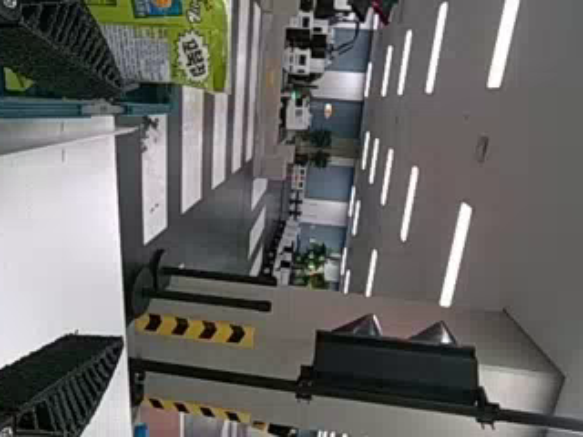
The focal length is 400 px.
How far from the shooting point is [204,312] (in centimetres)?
274.4

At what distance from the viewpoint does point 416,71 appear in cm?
713.9

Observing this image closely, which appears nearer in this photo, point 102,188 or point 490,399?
point 102,188

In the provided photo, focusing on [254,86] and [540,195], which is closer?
[540,195]

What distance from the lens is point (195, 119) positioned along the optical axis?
3.42 metres

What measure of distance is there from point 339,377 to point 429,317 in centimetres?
146.6

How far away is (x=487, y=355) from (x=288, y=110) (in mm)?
7415

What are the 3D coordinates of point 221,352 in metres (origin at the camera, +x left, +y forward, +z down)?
(0.474, 2.632, 0.899)

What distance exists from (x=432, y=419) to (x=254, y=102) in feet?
16.46

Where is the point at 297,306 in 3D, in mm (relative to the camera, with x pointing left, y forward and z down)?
(-43, 2984, 665)

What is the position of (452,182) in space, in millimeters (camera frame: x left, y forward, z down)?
(-1884, 4719, -419)

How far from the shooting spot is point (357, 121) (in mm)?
14917

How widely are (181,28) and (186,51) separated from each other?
0.02m

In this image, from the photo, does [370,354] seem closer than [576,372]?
Yes

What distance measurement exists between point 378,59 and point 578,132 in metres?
10.81

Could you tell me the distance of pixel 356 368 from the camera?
1775 millimetres

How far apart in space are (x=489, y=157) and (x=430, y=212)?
1.72 m

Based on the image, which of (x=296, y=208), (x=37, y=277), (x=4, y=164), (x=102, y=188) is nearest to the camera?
(x=4, y=164)

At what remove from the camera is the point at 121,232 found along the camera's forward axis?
2277 millimetres

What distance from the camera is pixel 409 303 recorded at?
3.20 m

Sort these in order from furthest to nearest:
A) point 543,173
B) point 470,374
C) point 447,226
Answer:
point 447,226 → point 543,173 → point 470,374

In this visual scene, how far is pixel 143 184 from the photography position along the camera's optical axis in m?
2.49

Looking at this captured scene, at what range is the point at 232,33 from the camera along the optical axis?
4335mm
